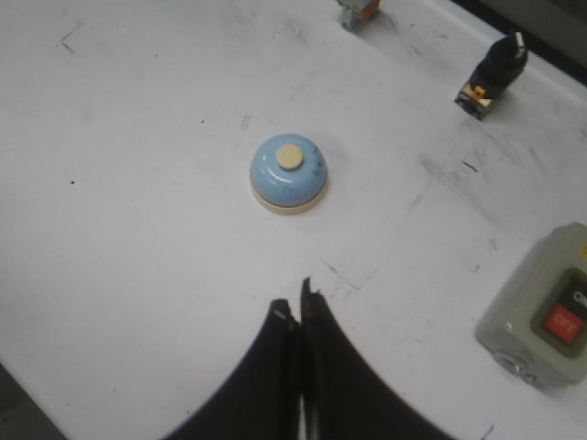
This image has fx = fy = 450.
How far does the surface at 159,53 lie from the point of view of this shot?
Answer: Roughly 40.8 centimeters.
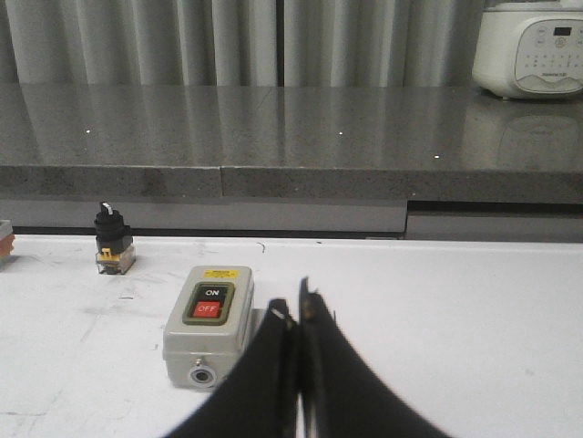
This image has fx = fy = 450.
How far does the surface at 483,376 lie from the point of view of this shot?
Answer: Roughly 34.8 centimeters.
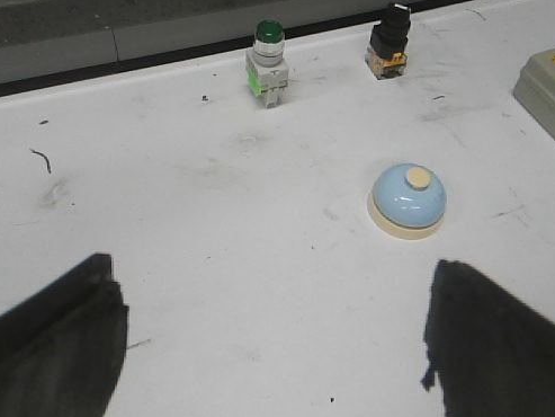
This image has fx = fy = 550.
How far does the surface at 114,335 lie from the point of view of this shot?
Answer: Roughly 10.6 centimeters.
